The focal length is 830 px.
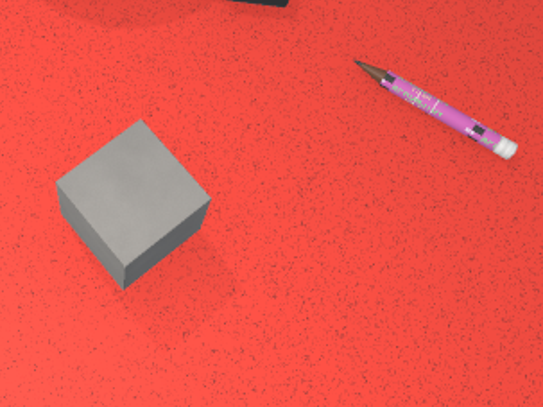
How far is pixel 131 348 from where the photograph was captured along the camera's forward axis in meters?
0.459

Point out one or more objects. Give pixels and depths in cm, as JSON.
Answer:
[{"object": "pen", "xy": [441, 112], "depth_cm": 52.8}, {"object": "cube", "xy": [131, 203], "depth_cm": 42.4}]

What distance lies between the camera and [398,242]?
50.7cm

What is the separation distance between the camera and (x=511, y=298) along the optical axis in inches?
20.05

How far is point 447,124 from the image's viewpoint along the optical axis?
53.3cm

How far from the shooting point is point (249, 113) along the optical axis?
51.6cm
